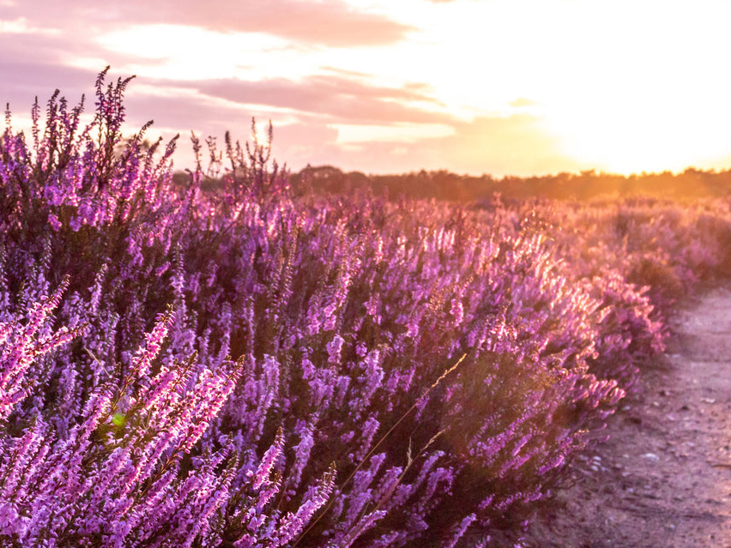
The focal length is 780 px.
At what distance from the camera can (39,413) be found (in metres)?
2.21

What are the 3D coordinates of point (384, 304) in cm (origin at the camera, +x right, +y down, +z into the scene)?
(10, 18, 458)

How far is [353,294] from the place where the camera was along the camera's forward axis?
15.0 feet

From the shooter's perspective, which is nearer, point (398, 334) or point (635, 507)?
point (398, 334)

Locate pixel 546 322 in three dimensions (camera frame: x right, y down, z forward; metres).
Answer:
(1.22, 0.34, 5.61)

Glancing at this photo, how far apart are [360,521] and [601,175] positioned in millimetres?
39801

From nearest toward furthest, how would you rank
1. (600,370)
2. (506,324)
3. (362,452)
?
1. (362,452)
2. (506,324)
3. (600,370)

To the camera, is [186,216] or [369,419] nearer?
[369,419]

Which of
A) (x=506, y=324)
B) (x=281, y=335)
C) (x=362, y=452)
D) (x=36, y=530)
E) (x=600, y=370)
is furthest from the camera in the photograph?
(x=600, y=370)

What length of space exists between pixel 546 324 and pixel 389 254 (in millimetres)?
1215

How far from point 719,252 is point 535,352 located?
11.6 metres

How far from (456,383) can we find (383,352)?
40cm

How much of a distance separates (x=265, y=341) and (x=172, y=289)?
578 millimetres

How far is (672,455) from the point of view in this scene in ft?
19.4

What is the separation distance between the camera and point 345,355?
391cm

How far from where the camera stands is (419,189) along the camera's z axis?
27123mm

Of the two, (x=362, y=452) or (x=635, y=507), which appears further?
(x=635, y=507)

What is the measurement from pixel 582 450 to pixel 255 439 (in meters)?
3.14

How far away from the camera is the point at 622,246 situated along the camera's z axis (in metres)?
12.8

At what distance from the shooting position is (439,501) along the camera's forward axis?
11.6ft

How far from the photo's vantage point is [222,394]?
2.15 m

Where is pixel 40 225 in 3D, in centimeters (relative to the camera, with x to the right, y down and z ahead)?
(-165, -25, 380)

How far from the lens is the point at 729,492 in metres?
5.30
